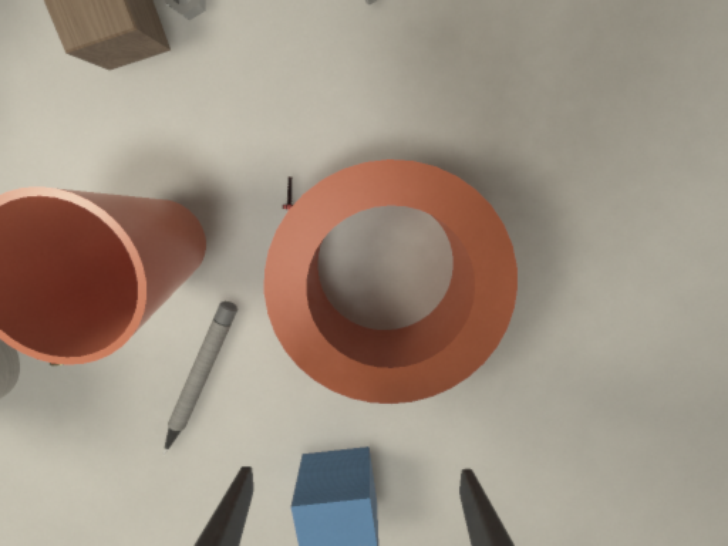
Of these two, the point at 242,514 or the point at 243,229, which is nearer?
the point at 242,514

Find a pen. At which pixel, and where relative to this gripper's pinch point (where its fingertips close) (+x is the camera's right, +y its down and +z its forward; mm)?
[201, 370], offset (-91, -18, 90)

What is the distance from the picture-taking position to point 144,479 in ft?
0.878

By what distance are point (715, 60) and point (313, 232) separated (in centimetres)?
21.9

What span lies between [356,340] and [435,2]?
172 millimetres

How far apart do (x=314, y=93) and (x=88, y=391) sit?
0.221 meters

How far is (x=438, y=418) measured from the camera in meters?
0.257

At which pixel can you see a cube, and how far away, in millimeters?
(108, 30), 175 millimeters

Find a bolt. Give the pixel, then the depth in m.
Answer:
(289, 194), 0.219 m

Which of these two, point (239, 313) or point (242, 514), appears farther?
point (239, 313)

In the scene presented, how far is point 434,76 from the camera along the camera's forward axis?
210mm

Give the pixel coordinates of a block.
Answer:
(336, 499)

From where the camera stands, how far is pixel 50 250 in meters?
0.180

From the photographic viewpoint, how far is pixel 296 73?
21.0 cm

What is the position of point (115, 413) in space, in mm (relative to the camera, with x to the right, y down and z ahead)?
(-153, 86, 256)

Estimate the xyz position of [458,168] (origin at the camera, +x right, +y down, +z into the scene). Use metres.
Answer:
(0.050, -0.055, 0.221)

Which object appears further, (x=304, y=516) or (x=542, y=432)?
(x=542, y=432)

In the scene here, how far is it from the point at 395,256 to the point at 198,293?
115mm

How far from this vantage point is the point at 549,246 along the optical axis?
0.231 m

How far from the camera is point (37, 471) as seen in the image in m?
0.266

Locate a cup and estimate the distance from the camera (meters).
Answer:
(88,269), 0.200 meters

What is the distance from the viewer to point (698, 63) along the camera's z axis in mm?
208
